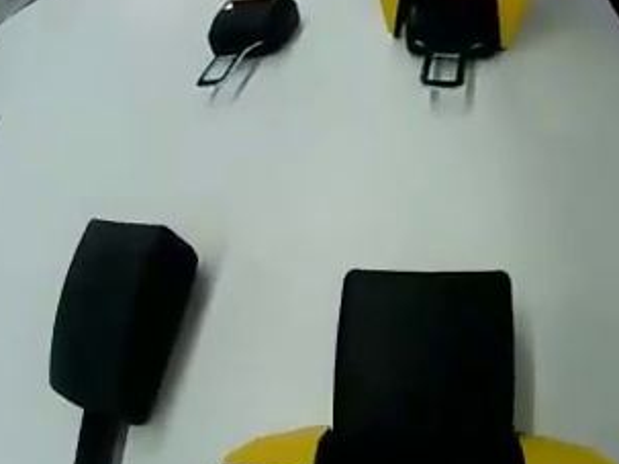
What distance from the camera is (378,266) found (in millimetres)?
155

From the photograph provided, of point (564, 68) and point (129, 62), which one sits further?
point (129, 62)

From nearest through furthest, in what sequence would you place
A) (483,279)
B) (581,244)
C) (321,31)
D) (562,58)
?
(483,279), (581,244), (562,58), (321,31)

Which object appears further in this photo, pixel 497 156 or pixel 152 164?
pixel 152 164

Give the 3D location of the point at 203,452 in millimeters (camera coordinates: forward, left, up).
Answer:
(134, 41, -75)

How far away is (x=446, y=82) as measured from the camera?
0.639ft

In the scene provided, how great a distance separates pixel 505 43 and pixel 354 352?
0.614 ft

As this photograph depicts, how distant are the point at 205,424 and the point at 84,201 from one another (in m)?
0.146

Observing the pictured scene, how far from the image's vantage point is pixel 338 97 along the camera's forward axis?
0.694 ft

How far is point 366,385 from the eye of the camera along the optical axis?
0.108 meters

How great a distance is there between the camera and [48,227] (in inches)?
8.68

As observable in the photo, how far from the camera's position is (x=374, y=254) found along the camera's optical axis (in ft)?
0.518

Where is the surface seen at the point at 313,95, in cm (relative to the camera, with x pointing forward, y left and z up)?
(21.6, 0.0, 7.0)

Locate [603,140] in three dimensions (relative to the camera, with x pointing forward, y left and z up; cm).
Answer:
(15.8, -13.0, 4.2)

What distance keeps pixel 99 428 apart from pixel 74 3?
0.589 metres

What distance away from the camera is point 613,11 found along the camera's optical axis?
0.688ft

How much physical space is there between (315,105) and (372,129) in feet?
0.120

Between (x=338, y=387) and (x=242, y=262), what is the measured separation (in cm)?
7.5

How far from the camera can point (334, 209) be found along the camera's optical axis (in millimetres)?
174

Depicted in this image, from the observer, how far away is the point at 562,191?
5.93 inches

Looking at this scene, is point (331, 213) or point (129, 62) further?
point (129, 62)

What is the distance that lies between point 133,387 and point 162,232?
5.7 centimetres

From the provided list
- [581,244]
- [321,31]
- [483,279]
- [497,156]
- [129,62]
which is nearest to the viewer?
[483,279]
